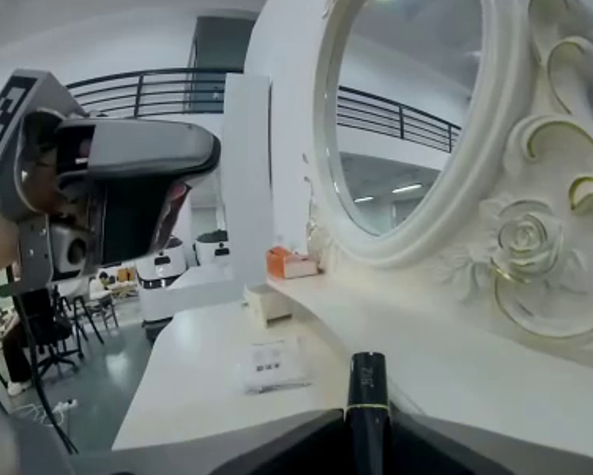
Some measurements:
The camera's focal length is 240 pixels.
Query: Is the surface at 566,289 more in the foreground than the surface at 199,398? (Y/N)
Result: Y
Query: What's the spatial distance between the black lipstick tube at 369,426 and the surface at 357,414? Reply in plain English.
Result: It comes to 9 millimeters.
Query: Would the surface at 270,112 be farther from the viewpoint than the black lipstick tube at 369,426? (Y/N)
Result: Y
